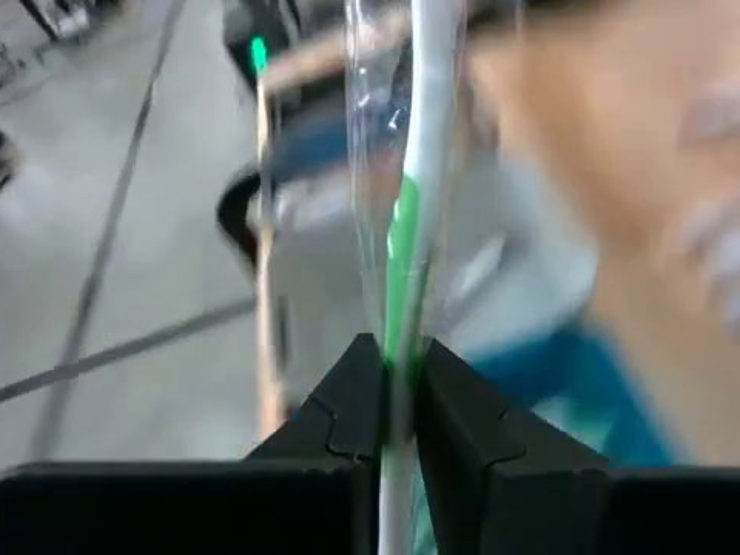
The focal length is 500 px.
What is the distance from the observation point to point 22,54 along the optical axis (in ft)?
16.610

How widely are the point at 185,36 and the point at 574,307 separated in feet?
14.547

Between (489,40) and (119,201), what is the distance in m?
2.529

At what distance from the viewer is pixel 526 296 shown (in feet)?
1.187

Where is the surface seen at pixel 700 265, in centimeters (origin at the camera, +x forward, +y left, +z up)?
(33.3, -21.7, 0.7)

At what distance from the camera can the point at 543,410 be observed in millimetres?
294

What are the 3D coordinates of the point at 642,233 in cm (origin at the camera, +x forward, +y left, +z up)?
(36.4, -19.5, 3.1)

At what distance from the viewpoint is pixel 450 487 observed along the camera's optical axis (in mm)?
72

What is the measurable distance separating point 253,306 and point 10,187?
8.887ft

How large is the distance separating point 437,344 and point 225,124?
288.9cm

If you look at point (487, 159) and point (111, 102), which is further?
point (111, 102)

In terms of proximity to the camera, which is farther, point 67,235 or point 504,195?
point 67,235

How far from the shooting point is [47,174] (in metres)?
3.238

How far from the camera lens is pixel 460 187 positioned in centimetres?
36.8

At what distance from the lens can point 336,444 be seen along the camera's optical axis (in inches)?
2.44

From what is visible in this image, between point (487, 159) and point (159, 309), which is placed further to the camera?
point (159, 309)

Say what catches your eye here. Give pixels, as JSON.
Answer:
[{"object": "wrapped green-and-white plastic toothbrush", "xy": [400, 232]}]

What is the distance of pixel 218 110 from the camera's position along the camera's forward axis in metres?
2.884
